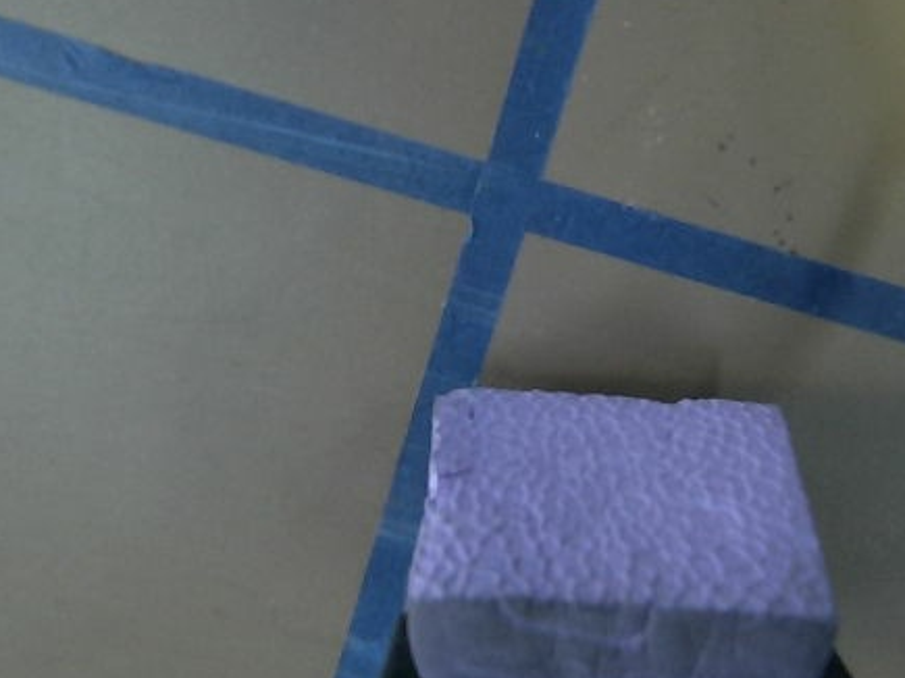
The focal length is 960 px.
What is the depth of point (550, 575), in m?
0.125
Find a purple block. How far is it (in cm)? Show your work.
Position in the image: (623, 606)
Edges: (408, 595), (829, 595)
Size in pixels = 829 − 408 = 421 px
Real size ≈ 5.4 cm
Depth = focal length × real size ÷ size in pixels = 960 × 5.4 ÷ 421 = 12.3 cm
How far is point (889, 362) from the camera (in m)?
0.187
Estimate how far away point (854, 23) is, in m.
0.164
